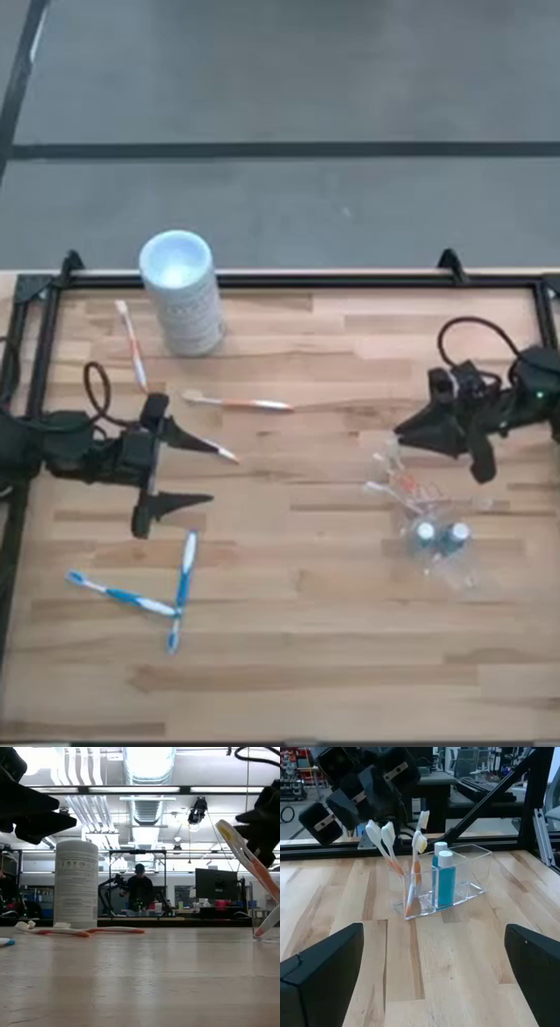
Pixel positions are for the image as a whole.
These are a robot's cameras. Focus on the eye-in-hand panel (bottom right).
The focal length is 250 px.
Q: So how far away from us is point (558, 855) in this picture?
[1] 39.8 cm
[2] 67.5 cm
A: 2
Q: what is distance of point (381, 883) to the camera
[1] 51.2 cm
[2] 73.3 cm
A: 1
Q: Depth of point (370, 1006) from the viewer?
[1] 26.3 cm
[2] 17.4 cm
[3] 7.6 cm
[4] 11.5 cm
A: 1
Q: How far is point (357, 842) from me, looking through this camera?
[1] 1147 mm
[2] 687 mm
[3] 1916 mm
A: 2
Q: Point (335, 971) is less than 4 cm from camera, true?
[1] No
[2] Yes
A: 1
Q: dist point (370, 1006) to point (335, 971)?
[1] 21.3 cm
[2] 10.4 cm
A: 1
